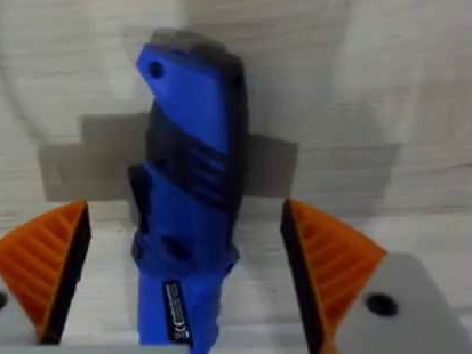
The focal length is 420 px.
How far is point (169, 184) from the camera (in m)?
0.19
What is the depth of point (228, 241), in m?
0.21
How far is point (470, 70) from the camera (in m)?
0.19
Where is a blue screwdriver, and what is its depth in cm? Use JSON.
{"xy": [191, 190], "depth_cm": 18.5}
